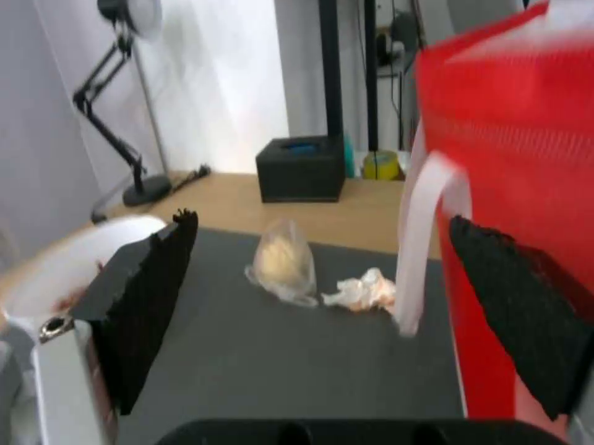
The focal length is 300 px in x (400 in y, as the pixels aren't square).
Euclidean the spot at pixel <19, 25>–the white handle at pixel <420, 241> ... 146.7 centimetres
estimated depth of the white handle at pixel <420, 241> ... 15.7 centimetres
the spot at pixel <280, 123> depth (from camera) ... 86.9 centimetres
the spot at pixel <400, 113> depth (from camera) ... 188.1 centimetres
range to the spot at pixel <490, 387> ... 15.4 centimetres
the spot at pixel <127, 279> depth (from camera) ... 8.0 centimetres
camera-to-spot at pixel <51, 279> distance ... 50.0 centimetres
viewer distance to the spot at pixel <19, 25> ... 105.0 centimetres
